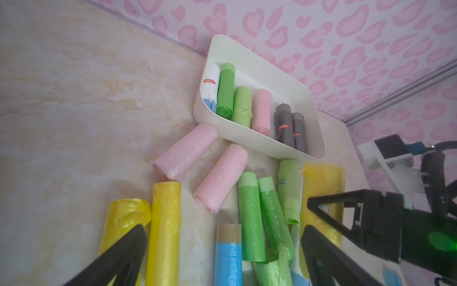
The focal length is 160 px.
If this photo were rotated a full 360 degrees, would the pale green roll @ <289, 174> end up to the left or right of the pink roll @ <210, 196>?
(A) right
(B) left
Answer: A
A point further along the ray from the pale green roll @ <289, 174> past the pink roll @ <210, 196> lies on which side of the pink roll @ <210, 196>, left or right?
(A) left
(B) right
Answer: A
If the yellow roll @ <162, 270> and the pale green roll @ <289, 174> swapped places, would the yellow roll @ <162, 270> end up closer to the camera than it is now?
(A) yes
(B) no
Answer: B
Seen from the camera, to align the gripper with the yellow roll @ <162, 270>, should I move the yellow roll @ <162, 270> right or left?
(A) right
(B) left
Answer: A
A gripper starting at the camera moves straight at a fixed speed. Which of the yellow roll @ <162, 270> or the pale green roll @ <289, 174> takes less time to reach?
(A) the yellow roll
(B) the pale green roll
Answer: A
